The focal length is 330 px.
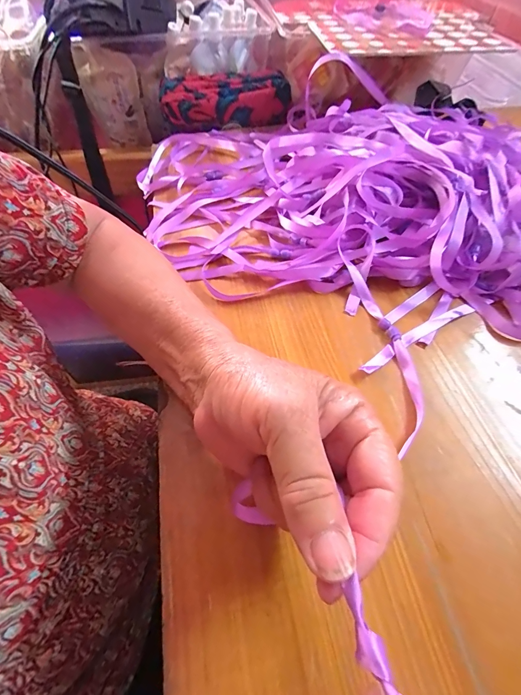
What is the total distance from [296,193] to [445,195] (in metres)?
0.144

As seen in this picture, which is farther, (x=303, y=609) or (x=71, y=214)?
(x=71, y=214)

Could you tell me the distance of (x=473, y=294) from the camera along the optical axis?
0.290 m

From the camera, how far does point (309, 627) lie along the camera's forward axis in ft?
0.560

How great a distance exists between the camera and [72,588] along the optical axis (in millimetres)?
246

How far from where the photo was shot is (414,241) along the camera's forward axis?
29.9 cm

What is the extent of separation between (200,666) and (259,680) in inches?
1.18

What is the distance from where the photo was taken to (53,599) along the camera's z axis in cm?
23.5

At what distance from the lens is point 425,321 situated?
277mm

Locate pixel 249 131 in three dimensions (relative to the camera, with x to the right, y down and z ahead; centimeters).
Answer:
(-1.5, -29.4, 44.9)

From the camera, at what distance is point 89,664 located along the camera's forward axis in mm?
275

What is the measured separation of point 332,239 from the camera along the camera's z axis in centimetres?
31.3

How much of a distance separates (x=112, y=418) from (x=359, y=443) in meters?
0.308

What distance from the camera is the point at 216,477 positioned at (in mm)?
212

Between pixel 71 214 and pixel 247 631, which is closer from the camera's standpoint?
pixel 247 631

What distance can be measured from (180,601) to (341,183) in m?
0.354

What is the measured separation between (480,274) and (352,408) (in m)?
0.229

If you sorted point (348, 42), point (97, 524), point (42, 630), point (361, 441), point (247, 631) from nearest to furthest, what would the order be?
point (361, 441)
point (247, 631)
point (42, 630)
point (97, 524)
point (348, 42)

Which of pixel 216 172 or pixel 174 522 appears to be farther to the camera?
pixel 216 172

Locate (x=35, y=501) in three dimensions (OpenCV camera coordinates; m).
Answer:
(-0.150, 0.102, 0.220)

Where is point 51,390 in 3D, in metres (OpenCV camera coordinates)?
(-0.161, 0.033, 0.255)

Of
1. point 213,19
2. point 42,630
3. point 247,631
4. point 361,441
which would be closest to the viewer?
point 361,441

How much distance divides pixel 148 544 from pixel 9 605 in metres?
0.138
